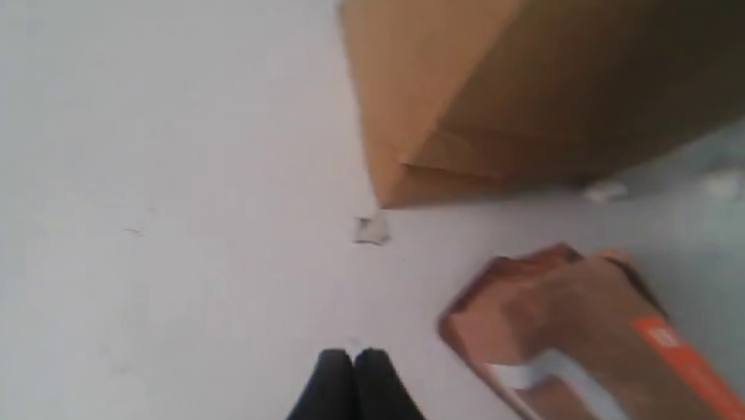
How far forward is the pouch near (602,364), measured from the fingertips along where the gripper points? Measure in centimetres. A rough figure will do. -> Depth-wise, along the approach, the pouch near (602,364) lies in front of the fingers by 10 centimetres.
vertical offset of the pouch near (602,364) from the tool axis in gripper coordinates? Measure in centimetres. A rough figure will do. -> The gripper's vertical error to the pouch near (602,364), expressed in its own frame, is 6 centimetres down.
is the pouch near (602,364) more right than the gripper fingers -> yep
